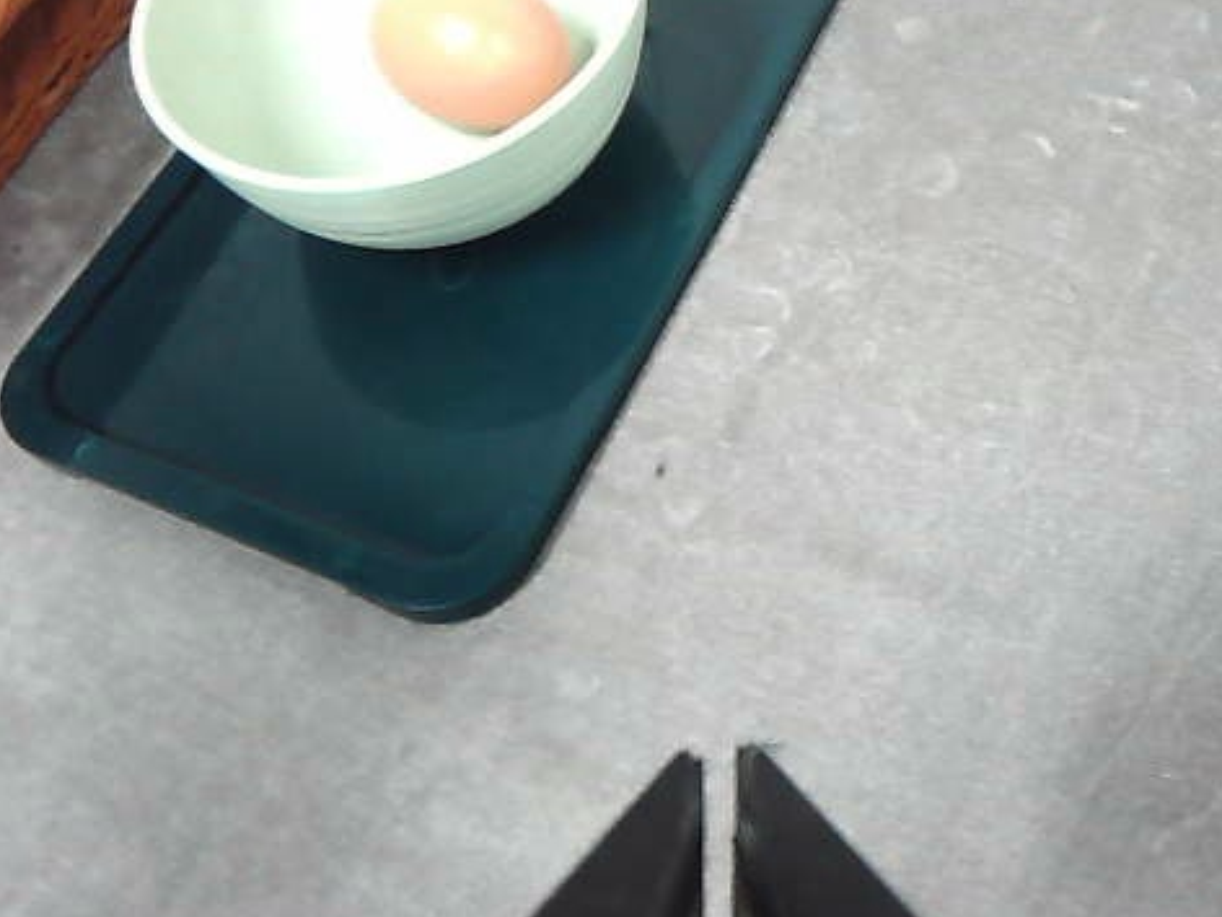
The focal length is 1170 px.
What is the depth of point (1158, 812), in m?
0.255
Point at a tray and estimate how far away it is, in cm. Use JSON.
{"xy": [387, 418], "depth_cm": 31.0}
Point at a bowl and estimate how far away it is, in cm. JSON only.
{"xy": [255, 68], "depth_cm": 32.6}
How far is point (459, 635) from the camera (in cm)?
28.7
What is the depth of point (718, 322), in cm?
31.8
